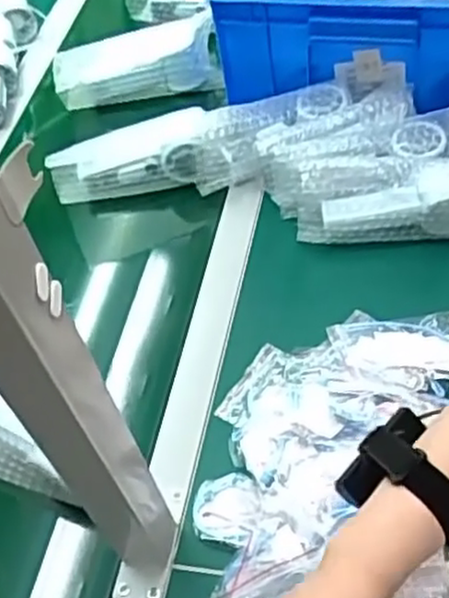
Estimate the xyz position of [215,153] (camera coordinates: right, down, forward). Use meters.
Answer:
(-0.007, -0.153, 0.791)

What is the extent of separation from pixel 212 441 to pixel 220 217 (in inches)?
12.96

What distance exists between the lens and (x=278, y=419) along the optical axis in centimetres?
61.3

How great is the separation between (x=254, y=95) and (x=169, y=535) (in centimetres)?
50.2

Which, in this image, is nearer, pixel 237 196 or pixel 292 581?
pixel 292 581

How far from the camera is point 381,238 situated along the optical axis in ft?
2.439

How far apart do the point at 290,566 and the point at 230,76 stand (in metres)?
0.550

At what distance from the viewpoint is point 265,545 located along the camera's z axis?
0.519 metres

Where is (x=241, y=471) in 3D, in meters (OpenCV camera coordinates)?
(0.015, 0.149, 0.606)

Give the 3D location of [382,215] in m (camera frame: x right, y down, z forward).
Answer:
(0.162, -0.083, 0.737)

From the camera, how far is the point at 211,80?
0.980m

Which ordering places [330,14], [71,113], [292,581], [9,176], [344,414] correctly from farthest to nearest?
1. [71,113]
2. [330,14]
3. [344,414]
4. [292,581]
5. [9,176]

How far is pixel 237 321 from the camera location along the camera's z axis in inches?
28.76

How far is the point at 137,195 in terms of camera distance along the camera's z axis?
869mm

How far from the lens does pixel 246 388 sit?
2.175 ft

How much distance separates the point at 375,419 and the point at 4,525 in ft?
1.898

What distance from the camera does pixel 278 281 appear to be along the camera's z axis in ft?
2.449

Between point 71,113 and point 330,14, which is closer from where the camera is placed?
point 330,14

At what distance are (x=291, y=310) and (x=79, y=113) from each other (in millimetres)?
452

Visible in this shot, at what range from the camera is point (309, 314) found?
732 millimetres

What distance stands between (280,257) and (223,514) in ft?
0.955

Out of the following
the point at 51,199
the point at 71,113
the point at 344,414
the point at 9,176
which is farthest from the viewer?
the point at 71,113

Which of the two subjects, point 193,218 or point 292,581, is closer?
point 292,581
